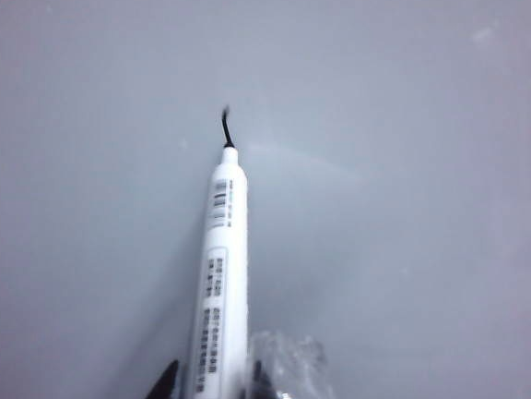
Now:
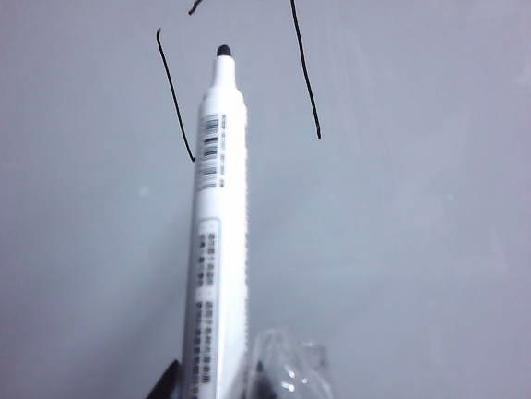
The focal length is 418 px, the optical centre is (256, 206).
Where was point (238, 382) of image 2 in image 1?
moved
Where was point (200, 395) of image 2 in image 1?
moved
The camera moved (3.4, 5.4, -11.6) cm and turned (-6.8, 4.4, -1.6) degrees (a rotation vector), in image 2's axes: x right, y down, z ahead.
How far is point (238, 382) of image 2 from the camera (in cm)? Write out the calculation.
Match in image 1: it moved, so can't triangulate
Depth ≈ 9.3 cm
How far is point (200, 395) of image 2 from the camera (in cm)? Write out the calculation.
Match in image 1: it moved, so can't triangulate
Depth ≈ 8.2 cm
